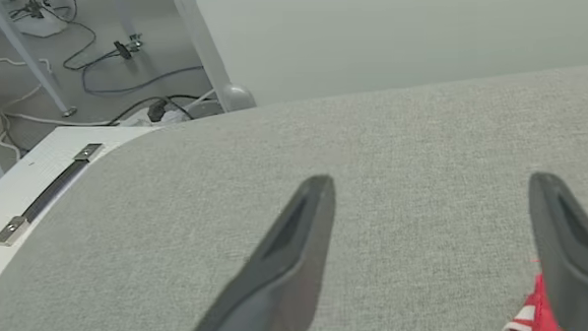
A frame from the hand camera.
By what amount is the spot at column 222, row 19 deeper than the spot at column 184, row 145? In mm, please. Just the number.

222

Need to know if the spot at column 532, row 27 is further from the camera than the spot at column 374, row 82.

no

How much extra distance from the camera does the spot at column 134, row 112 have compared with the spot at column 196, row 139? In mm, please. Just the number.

826

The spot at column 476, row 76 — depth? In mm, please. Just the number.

629

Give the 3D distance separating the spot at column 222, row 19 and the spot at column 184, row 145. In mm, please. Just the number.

280

